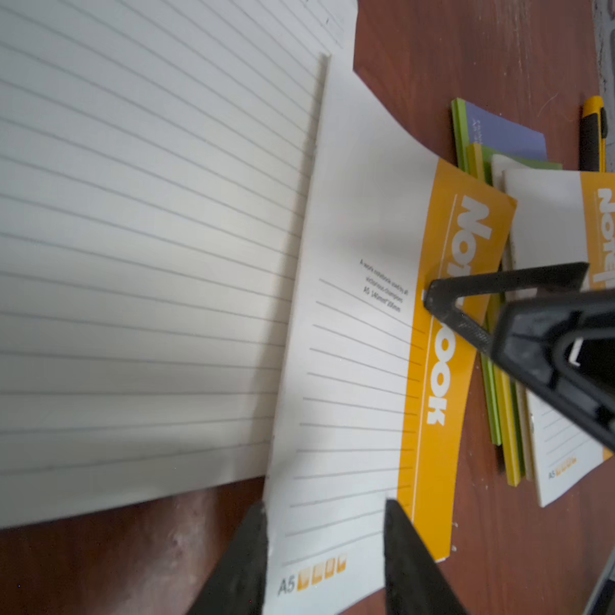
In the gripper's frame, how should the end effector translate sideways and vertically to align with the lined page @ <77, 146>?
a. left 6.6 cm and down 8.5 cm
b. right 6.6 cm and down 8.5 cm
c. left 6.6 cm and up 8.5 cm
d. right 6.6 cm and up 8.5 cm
c
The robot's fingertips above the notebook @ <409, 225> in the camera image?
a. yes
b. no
b
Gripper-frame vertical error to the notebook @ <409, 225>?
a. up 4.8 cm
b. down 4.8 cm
a
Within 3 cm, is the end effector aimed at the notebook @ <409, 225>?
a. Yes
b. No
b
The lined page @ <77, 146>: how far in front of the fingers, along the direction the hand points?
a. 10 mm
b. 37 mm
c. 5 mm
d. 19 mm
b
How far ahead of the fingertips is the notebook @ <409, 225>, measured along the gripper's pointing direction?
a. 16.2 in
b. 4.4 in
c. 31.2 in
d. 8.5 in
b
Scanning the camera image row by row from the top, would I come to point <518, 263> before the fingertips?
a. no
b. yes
b
